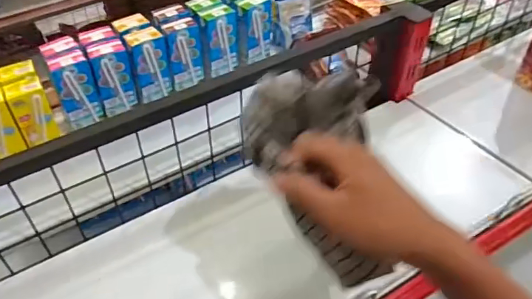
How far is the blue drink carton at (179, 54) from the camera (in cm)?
71.4
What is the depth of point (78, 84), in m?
0.638
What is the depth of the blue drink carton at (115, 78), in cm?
68.0
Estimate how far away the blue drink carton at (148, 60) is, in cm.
69.6
